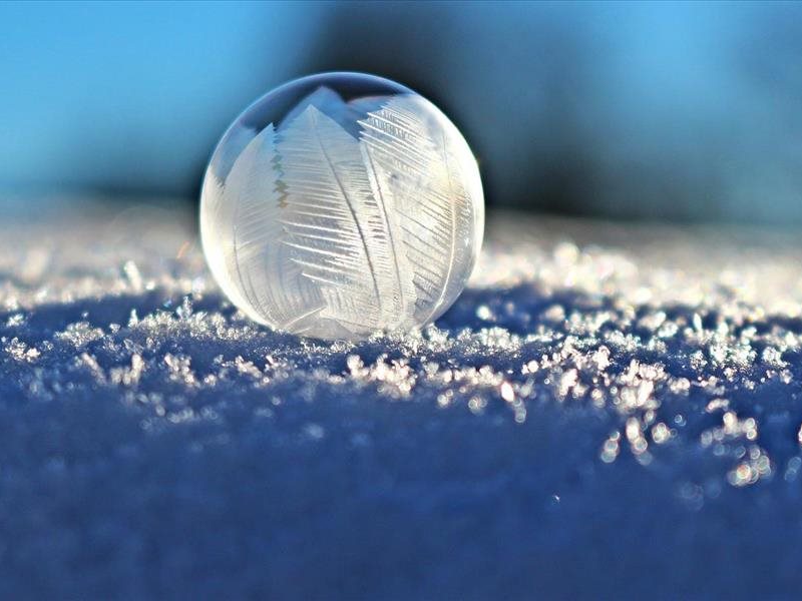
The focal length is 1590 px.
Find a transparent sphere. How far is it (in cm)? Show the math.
Pixel: (342, 208)
Edges: (199, 212), (481, 205)
Apparent size = √((481 - 199)² + (212 - 205)²) = 282 px
True size ≈ 4.5 cm
Depth = focal length × true size / apparent size = 1590 × 4.5 / 282 = 25.4 cm
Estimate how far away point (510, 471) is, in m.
0.21
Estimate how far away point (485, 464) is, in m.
0.21
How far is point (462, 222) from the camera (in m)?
0.26
